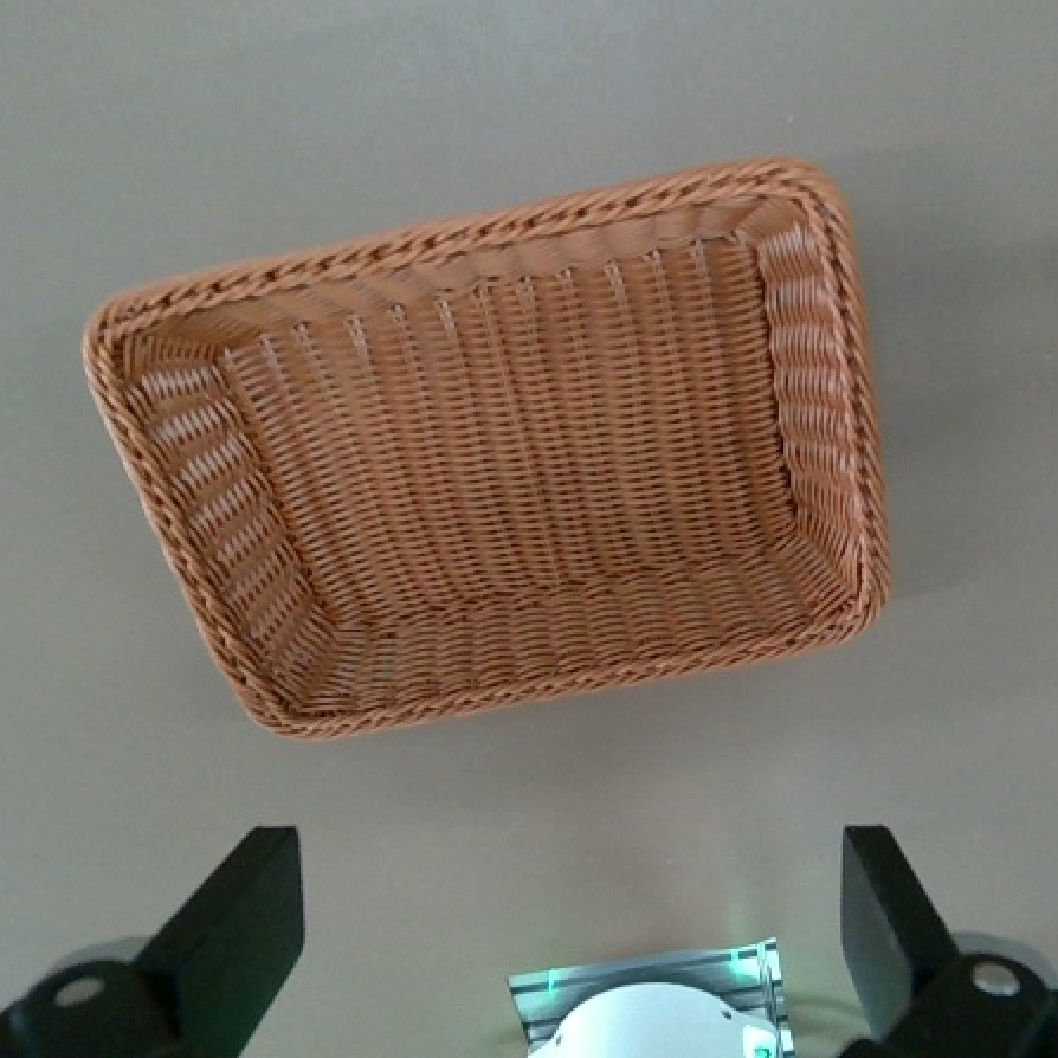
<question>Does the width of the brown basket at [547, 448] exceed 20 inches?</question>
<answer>no</answer>
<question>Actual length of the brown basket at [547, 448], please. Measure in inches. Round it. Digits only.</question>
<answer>14</answer>
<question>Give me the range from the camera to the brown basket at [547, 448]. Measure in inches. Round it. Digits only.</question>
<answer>19</answer>
